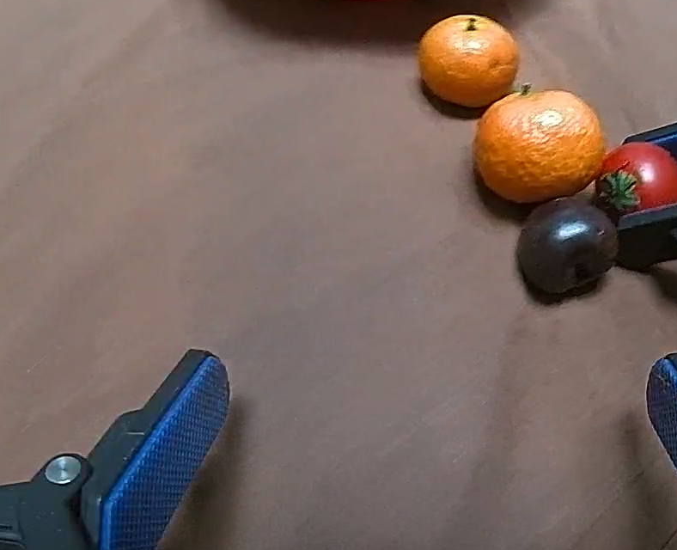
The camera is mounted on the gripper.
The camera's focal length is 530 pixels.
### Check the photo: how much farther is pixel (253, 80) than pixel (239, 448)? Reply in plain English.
Depth difference is 2.8 in.

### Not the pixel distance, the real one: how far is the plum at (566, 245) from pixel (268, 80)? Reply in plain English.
That's roughly 5.3 in.

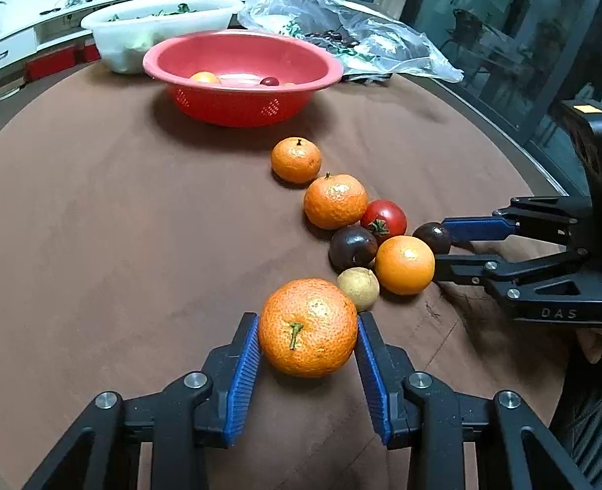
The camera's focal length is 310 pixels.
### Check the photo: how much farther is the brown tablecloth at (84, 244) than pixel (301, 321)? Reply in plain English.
Depth difference is 2.2 in.

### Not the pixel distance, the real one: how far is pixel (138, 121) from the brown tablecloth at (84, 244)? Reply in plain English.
That's roughly 5.8 in.

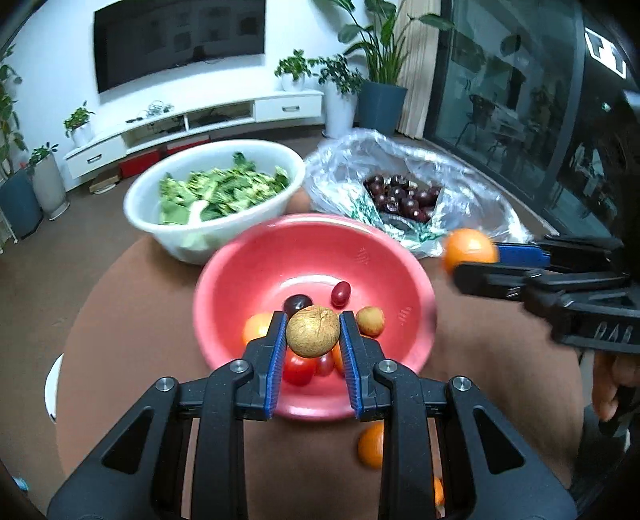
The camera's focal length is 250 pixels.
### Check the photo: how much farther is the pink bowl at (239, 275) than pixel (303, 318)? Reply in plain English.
Depth difference is 4.6 in.

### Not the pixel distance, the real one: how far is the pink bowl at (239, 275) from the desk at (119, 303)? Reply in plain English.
That's roughly 6.7 in.

